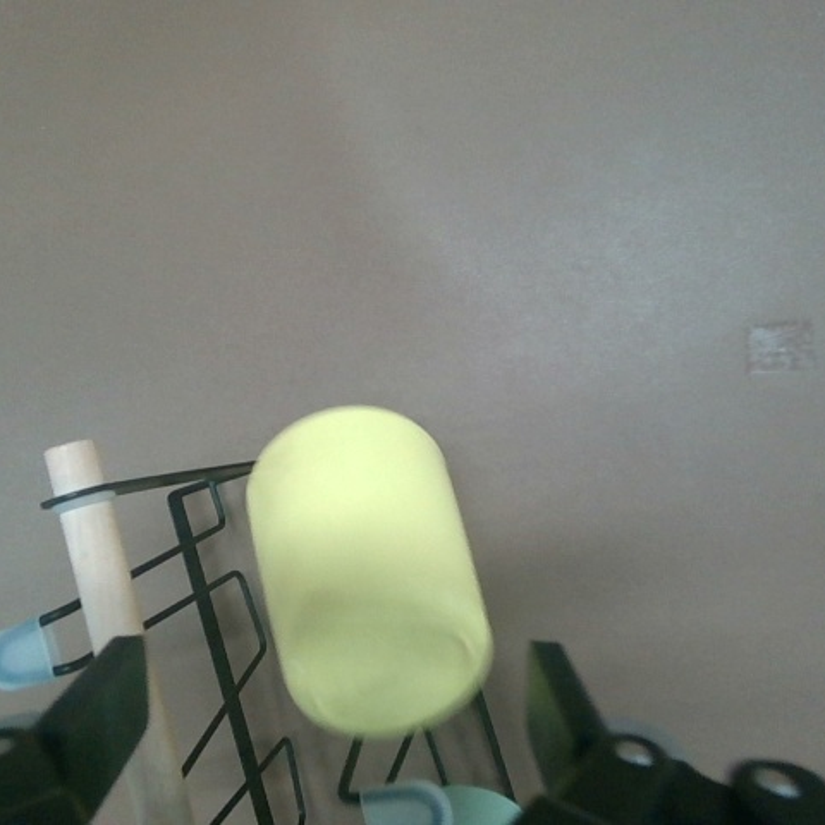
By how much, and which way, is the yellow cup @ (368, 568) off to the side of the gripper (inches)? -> 0.2 in right
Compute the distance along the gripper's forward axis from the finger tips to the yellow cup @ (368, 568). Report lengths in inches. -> About 1.2 in
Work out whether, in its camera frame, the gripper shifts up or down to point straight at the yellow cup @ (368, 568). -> Up
